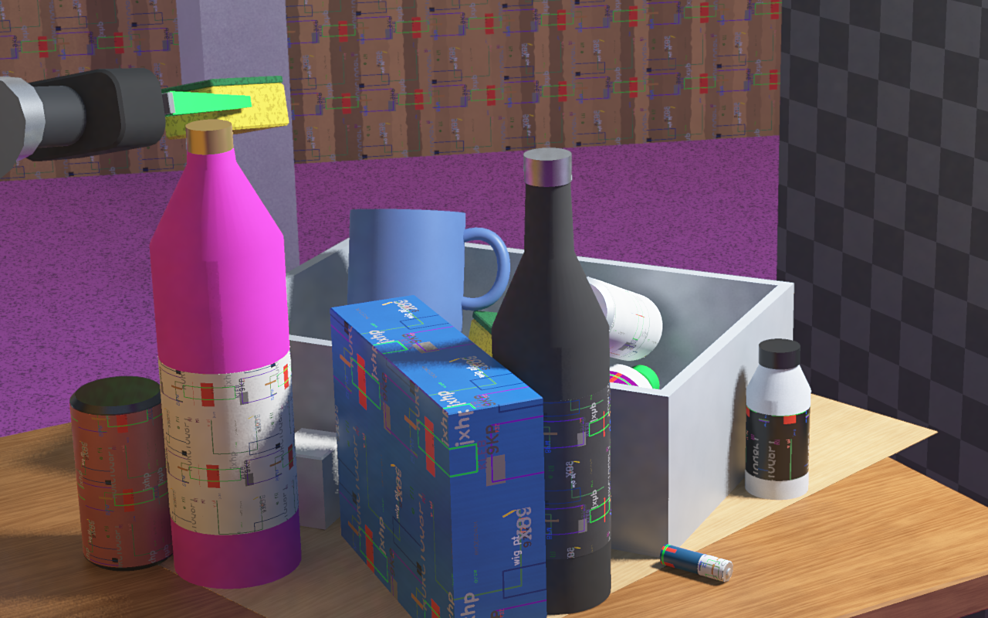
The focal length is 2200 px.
the box at (438, 464) depth: 135 centimeters
the bottle at (225, 373) depth (from camera): 144 centimeters
the battery at (696, 562) depth (from camera): 148 centimeters
the spot at pixel (438, 154) depth: 499 centimeters
